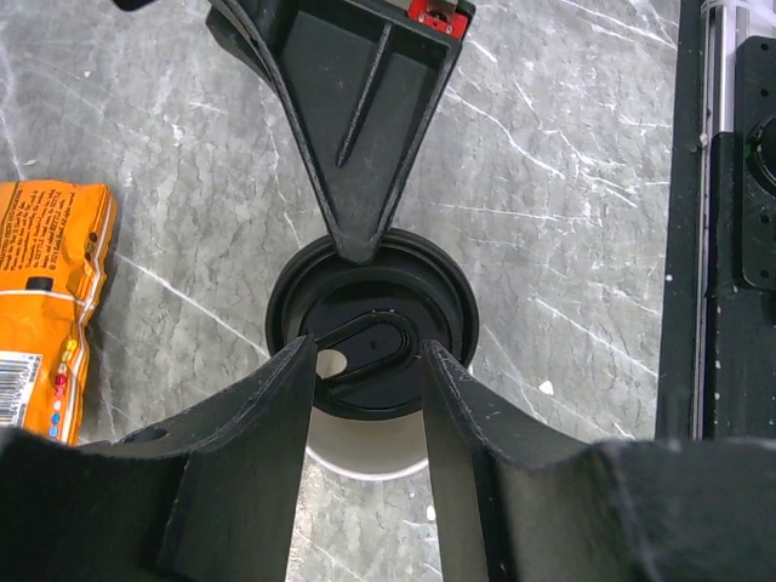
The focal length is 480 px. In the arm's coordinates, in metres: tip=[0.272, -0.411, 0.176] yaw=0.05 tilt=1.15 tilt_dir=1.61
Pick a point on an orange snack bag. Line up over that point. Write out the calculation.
Orange snack bag: pixel (55, 223)
Spot straight below the gripper: (369, 360)
Offset right in the picture ≈ -0.182 m
Offset up in the picture ≈ 0.085 m
Picture right, in the arm's axes = (cos(yaw), sin(yaw)) = (cos(0.05), sin(0.05)) = (0.999, 0.050)
Picture up, in the arm's axes = (-sin(yaw), cos(yaw)) = (-0.050, 0.999)
Move = offset right × picture right + offset up × picture up = -0.182 × (0.999, 0.050) + 0.085 × (-0.050, 0.999) = (-0.186, 0.076) m
Target = tip + move = (0.272, -0.411) + (-0.186, 0.076) = (0.086, -0.335) m
Length of the move = √((-0.186)² + 0.076²) = 0.201 m
Lined up already (within 0.02 m)? 0.201 ≥ 0.02, so no
